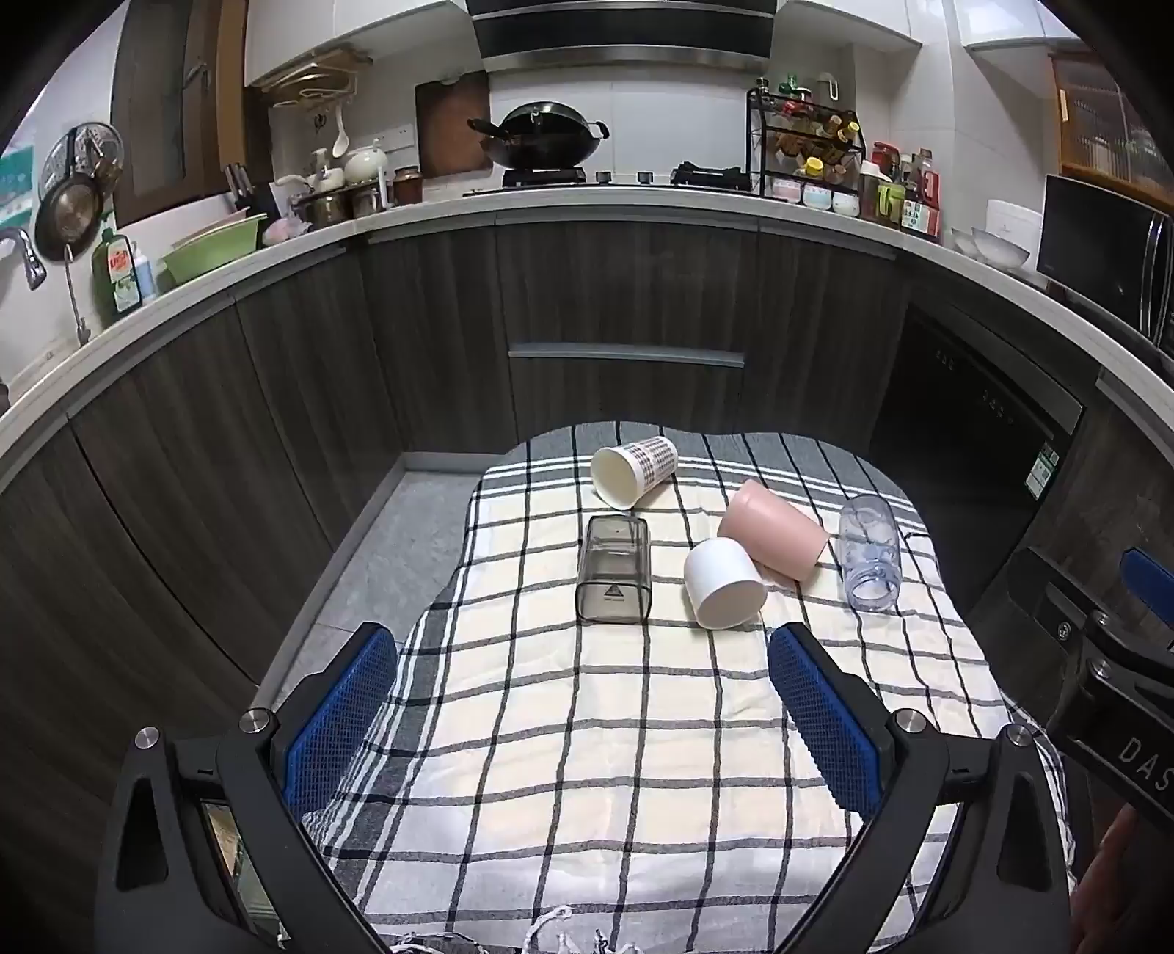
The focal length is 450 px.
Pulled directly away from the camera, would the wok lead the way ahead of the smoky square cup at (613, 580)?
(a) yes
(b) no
a
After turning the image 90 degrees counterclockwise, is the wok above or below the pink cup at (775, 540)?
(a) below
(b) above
a
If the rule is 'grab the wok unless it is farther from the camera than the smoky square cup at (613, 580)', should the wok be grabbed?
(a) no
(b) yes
a
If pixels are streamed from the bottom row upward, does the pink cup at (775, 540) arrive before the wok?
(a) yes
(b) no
a
